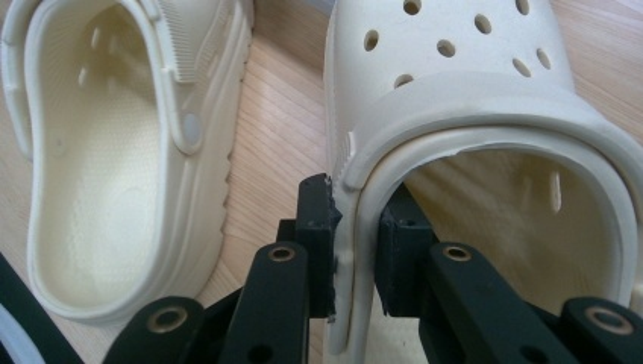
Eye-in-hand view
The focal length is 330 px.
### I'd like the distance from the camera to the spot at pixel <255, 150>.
21.9 cm

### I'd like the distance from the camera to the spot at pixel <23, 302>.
20.6 cm

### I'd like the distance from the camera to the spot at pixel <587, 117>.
7.5 cm

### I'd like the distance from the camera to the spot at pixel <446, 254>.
7.1 cm

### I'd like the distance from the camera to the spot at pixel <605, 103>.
20.0 cm

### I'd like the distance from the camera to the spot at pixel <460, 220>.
17.9 cm

